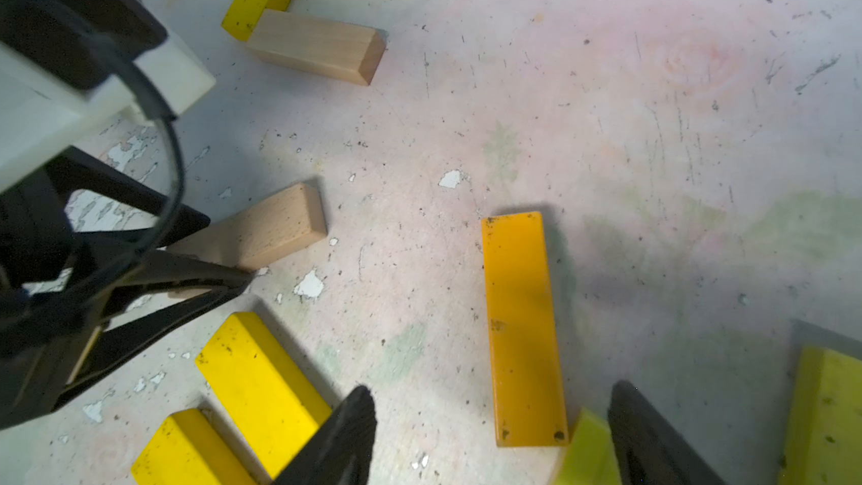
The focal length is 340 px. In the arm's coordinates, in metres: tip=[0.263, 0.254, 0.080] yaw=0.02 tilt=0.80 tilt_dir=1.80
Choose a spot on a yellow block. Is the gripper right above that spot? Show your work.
Yellow block: at (528, 385)
Going straight down, the gripper lands at: (510, 371)
Error right in the image ≈ 0.007 m
Error up in the image ≈ -0.005 m
Image right, in the arm's axes = (cos(yaw), sin(yaw)) = (cos(0.02), sin(0.02)) = (1.000, 0.020)
Image up, in the arm's axes = (-sin(yaw), cos(yaw)) = (-0.020, 1.000)
Move = error right × image right + error up × image up = 0.007 × (1.000, 0.020) + (-0.005) × (-0.020, 1.000) = (0.007, -0.005) m
New position = tip + move = (0.263, 0.254) + (0.007, -0.005) = (0.270, 0.249) m
Distance to move = √(0.007² + (-0.005)²) = 0.009 m
Lined up (within 0.02 m)? 0.009 < 0.02, so yes
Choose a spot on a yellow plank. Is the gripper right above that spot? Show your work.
Yellow plank: at (852, 427)
Going straight down, the gripper lands at: (510, 371)
Error right in the image ≈ 0.121 m
Error up in the image ≈ -0.013 m
Image right, in the arm's axes = (cos(yaw), sin(yaw)) = (cos(0.02), sin(0.02)) = (1.000, 0.020)
Image up, in the arm's axes = (-sin(yaw), cos(yaw)) = (-0.020, 1.000)
Move = error right × image right + error up × image up = 0.121 × (1.000, 0.020) + (-0.013) × (-0.020, 1.000) = (0.121, -0.011) m
New position = tip + move = (0.263, 0.254) + (0.121, -0.011) = (0.384, 0.243) m
Distance to move = √(0.121² + (-0.011)²) = 0.121 m
Lined up (within 0.02 m)? 0.121 ≥ 0.02, so no
